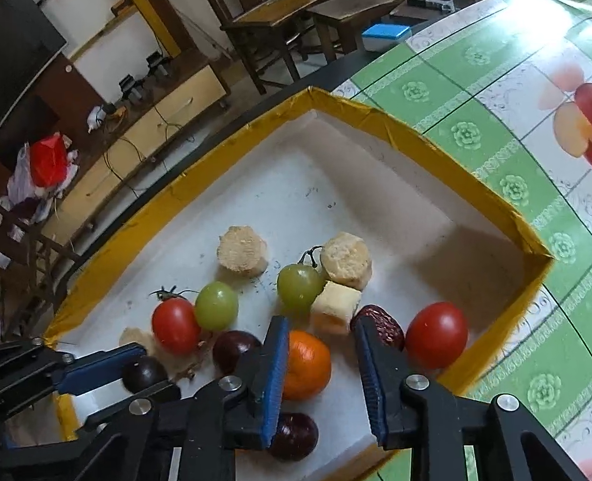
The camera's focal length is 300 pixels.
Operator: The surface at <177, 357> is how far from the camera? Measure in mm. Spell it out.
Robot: one hundred seventy-five millimetres
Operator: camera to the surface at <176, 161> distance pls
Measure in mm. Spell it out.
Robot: one thousand five hundred three millimetres
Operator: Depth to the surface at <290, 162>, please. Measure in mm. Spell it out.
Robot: two hundred seven millimetres
